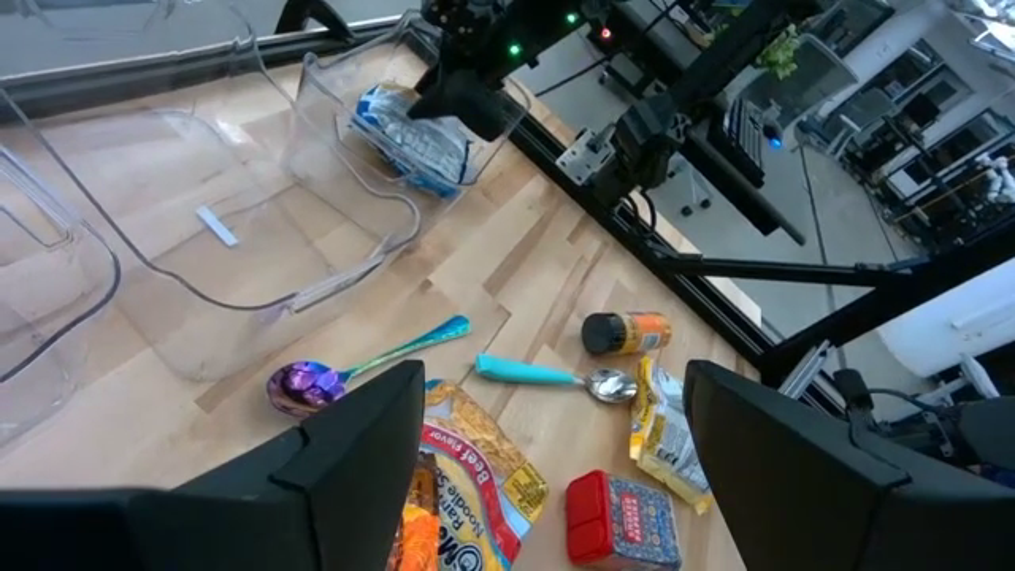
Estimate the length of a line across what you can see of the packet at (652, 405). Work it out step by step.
Real size ≈ 13.6 cm
Edge pixels: (641, 359), (675, 491)
Size in the image = √((675 - 641)² + (491 - 359)²) = 136 px
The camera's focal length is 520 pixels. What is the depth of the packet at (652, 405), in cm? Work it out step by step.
Distance from the camera = focal length × real size / size in the image = 520 × 13.6 / 136 = 52.0 cm
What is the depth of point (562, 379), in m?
0.501
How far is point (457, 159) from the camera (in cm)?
57.2
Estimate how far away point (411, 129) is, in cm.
55.1
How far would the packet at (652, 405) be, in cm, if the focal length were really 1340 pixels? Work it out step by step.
Distance from the camera = focal length × real size / size in the image = 1340 × 13.6 / 136 = 134.0 cm
